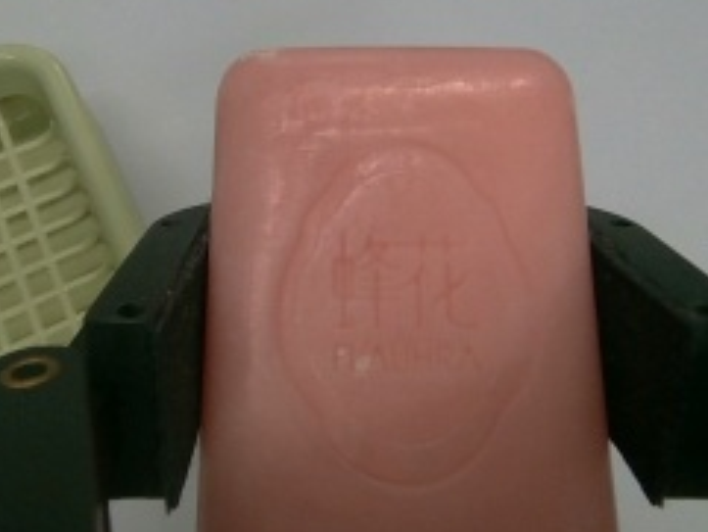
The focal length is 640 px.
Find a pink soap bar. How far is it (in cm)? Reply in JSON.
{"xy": [403, 442], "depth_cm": 7.1}
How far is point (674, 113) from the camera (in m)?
0.22
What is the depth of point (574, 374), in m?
0.07
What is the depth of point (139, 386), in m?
0.07
